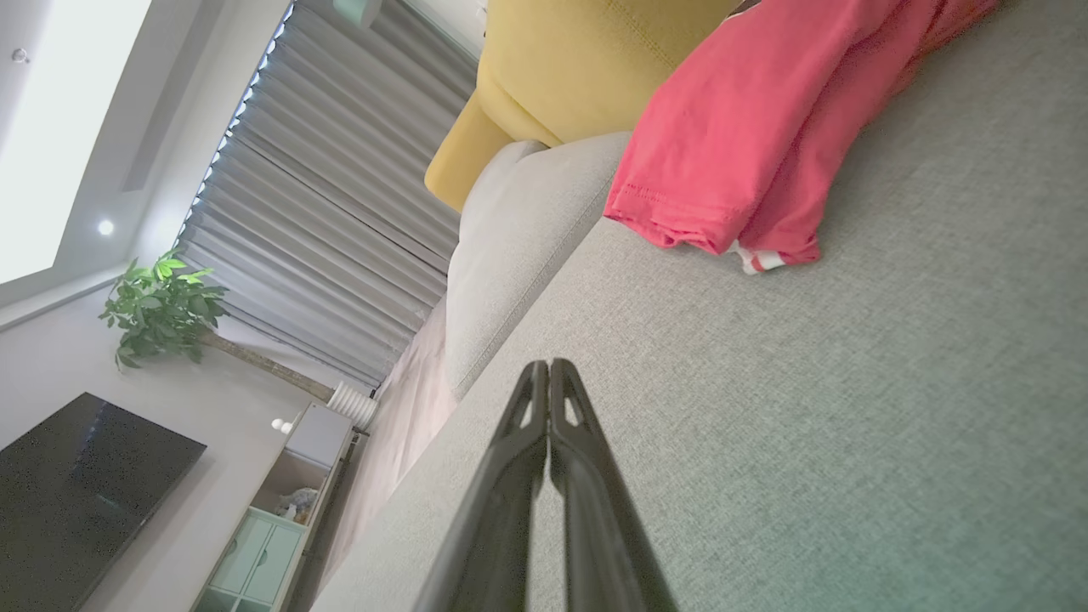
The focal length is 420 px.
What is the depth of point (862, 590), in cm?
11.5
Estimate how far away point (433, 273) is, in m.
3.824
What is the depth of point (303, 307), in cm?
377.9
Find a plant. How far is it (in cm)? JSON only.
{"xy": [161, 310], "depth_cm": 275.8}
